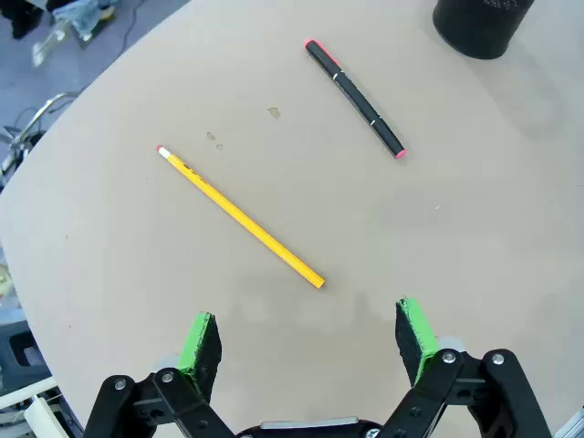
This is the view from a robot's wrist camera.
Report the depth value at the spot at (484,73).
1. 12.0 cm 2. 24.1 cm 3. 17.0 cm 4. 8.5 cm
2. 24.1 cm

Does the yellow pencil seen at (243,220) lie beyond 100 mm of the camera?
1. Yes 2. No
1. Yes

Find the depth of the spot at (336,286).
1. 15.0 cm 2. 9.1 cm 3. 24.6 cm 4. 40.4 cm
3. 24.6 cm

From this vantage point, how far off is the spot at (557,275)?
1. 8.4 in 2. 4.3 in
1. 8.4 in

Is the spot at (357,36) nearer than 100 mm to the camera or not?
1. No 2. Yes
1. No

